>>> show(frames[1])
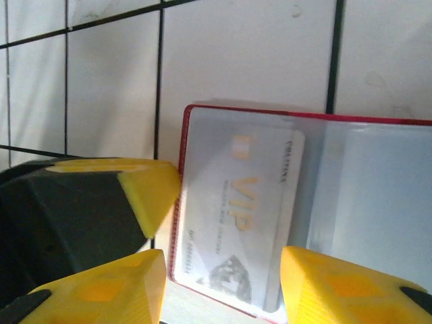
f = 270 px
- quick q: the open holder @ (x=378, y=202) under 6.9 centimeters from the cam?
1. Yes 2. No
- 2.
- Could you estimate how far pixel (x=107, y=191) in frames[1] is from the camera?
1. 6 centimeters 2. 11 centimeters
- 2.
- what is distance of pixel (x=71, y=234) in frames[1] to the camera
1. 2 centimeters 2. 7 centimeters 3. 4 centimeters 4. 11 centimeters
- 4.
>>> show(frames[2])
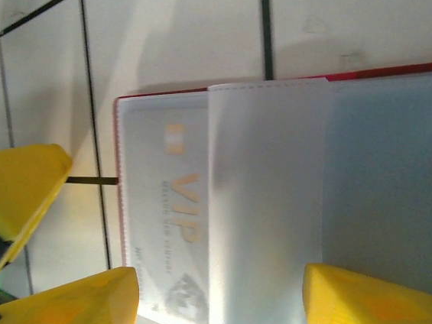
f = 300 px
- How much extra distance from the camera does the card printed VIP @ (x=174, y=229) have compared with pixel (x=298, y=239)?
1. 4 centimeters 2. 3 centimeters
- 2.
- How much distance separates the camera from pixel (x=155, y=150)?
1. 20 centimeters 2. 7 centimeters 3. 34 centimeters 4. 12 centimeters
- 4.
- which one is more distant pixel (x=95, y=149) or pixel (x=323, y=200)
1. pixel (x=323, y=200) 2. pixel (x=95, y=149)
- 2.
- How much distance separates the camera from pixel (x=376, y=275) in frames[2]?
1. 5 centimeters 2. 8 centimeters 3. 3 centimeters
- 2.
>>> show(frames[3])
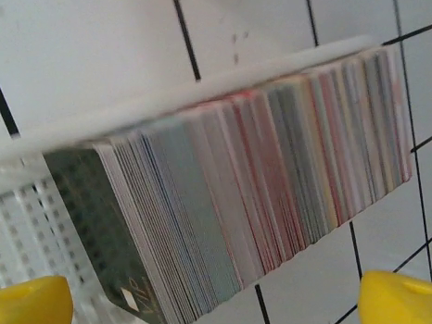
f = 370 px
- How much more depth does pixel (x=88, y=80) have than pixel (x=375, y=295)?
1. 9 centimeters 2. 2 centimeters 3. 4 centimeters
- 1.
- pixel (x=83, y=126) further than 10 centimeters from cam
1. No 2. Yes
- 2.
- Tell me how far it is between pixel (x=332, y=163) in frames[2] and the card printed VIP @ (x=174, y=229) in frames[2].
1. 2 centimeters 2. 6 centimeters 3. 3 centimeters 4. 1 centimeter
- 2.
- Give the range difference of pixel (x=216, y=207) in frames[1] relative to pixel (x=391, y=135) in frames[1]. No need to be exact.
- 4 centimeters
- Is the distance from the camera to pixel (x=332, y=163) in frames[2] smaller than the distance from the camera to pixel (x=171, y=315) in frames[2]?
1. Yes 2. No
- 1.
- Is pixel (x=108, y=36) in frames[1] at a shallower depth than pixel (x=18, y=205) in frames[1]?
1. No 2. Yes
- 1.
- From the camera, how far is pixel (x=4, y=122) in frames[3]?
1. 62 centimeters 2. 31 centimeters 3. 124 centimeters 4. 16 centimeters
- 4.
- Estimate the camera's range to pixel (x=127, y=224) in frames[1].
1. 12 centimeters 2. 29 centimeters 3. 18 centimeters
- 1.
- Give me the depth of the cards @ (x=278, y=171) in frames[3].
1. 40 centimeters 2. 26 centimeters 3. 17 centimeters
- 3.
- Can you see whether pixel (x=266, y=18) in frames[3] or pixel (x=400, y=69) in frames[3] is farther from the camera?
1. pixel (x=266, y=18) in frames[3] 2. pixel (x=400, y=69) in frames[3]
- 2.
